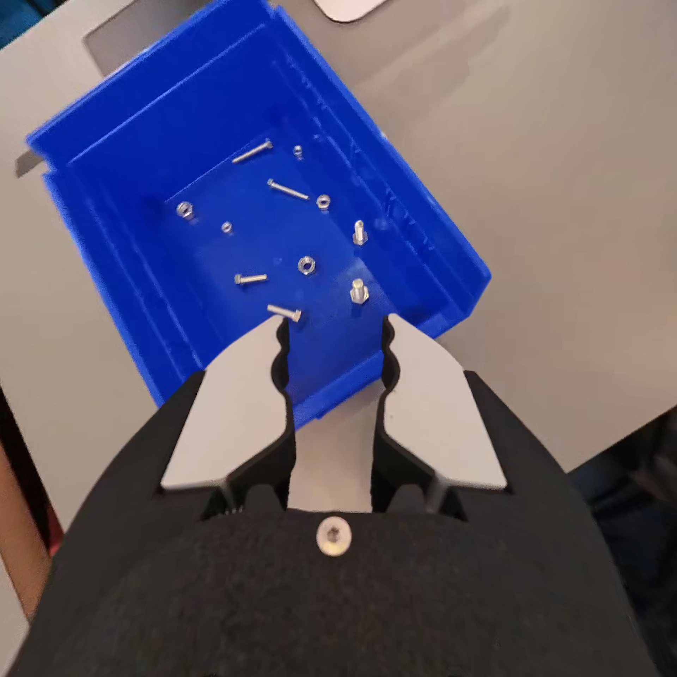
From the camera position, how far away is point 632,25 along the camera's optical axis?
0.901 ft

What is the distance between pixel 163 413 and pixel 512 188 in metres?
0.332

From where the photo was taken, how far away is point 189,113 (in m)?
0.255

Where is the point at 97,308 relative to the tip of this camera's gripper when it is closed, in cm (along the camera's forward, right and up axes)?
(16.4, -26.0, 2.3)

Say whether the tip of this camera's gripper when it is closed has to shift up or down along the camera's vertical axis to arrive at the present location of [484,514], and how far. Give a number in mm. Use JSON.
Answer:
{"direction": "down", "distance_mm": 44}

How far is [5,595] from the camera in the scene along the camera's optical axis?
254 mm

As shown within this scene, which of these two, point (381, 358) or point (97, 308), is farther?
point (97, 308)

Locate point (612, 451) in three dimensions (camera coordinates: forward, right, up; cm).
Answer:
(34.2, 33.0, -13.6)

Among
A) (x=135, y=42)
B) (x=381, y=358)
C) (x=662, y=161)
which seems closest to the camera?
(x=381, y=358)

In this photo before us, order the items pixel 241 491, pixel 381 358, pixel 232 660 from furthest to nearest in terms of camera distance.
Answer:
pixel 381 358, pixel 241 491, pixel 232 660

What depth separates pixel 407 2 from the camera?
1.005 ft

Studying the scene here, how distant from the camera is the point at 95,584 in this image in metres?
0.047

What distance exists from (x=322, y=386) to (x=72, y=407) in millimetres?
266

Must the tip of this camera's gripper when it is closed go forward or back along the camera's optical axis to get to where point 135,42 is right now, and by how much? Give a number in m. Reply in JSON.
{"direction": "forward", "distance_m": 0.200}

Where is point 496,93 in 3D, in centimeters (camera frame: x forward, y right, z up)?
(28.3, 15.8, 24.5)

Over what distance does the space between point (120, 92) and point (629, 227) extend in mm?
441

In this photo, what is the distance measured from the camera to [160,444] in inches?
2.70

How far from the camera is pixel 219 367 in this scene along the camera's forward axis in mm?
93

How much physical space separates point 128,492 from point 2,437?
1.356 ft

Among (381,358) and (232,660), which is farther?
(381,358)

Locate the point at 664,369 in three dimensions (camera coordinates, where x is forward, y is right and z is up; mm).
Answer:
(239, 274, -26)

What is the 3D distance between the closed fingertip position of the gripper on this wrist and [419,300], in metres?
0.146

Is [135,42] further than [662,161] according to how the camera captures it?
Yes

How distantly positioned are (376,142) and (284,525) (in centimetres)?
21.5

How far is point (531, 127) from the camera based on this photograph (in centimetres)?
27.5

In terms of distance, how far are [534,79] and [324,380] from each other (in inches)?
14.20

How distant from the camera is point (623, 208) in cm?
25.7
